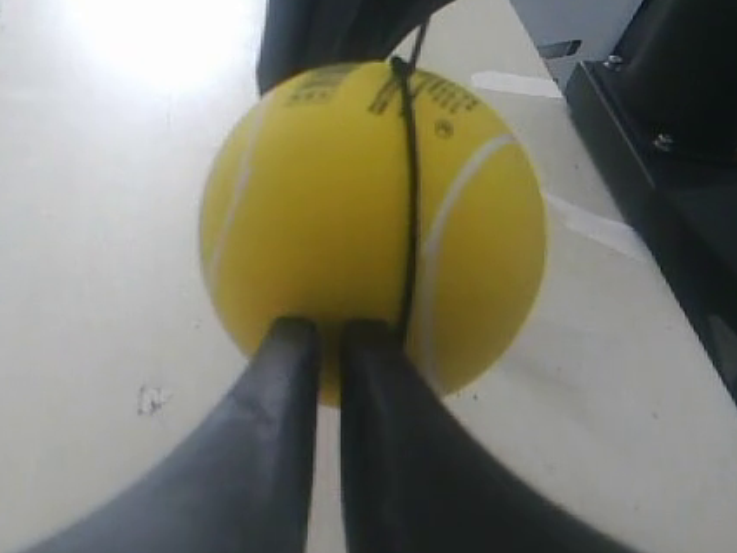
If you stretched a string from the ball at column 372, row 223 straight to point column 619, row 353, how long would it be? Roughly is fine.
About 10 in apart.

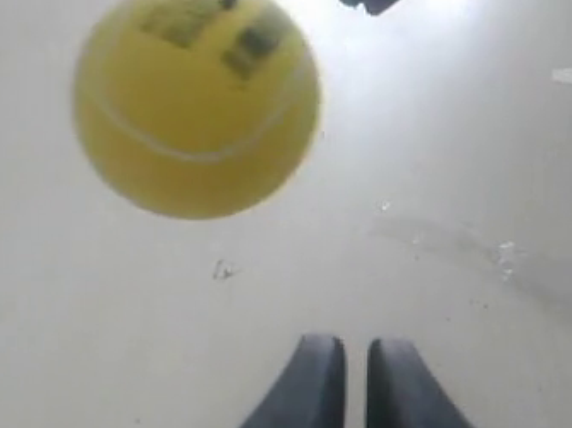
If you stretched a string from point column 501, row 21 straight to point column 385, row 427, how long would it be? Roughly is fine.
About 20 in apart.

